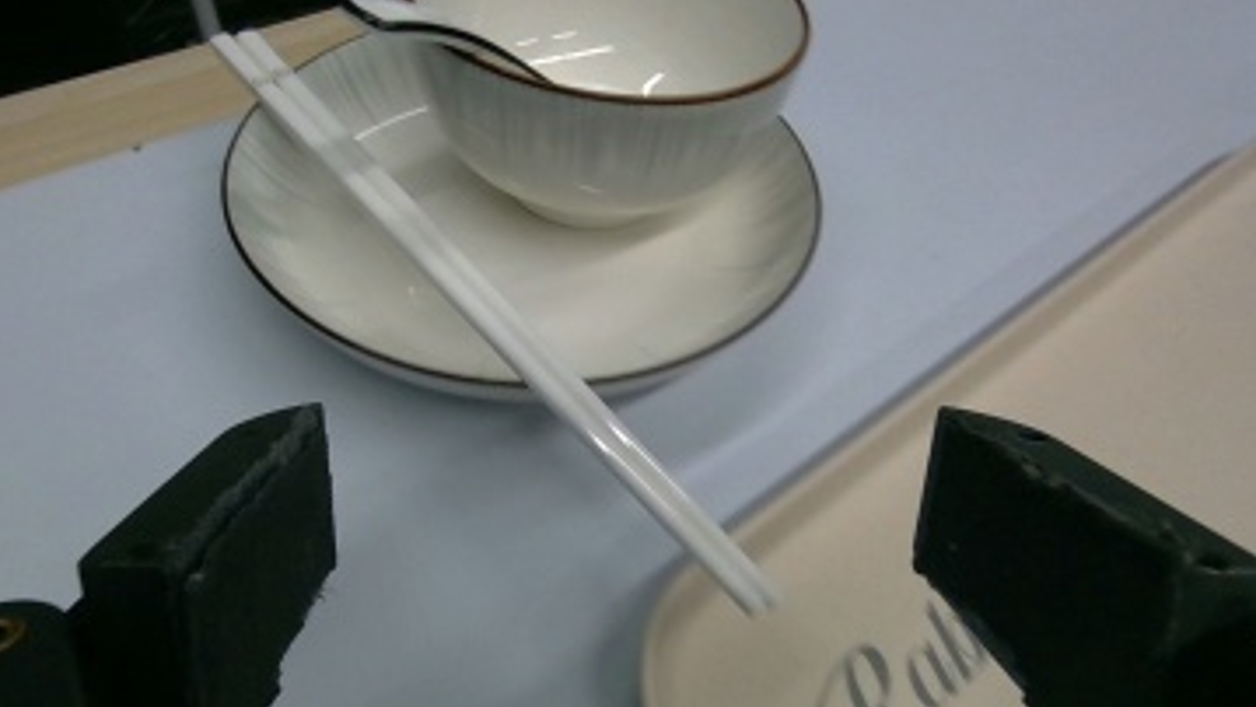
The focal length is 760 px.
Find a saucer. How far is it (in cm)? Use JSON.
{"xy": [645, 292], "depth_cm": 23.8}
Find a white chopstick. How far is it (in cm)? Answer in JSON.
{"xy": [306, 117], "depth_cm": 23.1}
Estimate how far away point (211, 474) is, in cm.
7.7
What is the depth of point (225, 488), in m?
0.07
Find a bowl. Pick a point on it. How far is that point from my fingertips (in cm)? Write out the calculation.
Where the fingertips would meet: at (624, 449), depth ≈ 11.4 cm
Bowl: at (666, 57), depth ≈ 25.6 cm
Forward = object depth − fingertip depth = 25.6 − 11.4 = 14.2 cm
Right of the fingertips ≈ 2.6 cm
Down from the fingertips ≈ -12.3 cm
Straight-line distance = √(forward² + right² + down²) = √(14.2² + 2.6² + (-12.3)²) = 19.0 cm
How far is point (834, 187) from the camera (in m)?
0.29
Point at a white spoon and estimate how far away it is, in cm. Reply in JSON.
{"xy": [393, 15], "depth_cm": 16.5}
